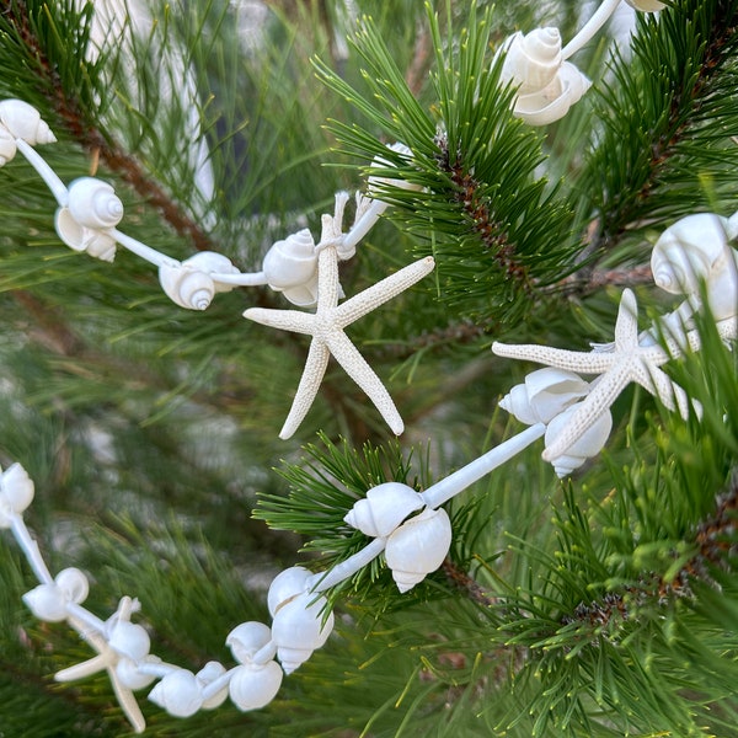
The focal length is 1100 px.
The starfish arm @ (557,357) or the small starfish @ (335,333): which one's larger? small starfish
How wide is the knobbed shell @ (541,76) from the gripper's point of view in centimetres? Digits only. 2.1
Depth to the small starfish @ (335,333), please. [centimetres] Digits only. 33.6
